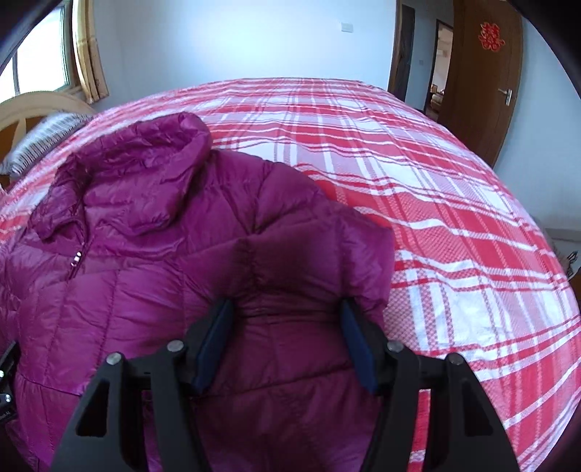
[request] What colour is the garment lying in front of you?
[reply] It is dark purple.
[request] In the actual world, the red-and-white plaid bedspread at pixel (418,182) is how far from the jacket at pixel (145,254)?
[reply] 0.254 m
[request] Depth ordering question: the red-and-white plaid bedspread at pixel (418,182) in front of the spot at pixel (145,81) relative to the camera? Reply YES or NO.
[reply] YES
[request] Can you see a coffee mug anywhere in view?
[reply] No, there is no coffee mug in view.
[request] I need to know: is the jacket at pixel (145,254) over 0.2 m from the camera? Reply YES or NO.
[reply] NO
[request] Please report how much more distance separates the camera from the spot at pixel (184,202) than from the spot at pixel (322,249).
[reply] 0.027 m
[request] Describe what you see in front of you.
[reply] A dark garment is spread out on a surface with a red-and-white patterned cover, with black gripper fingers reaching in from the bottom and a pale wall and dark wood behind.
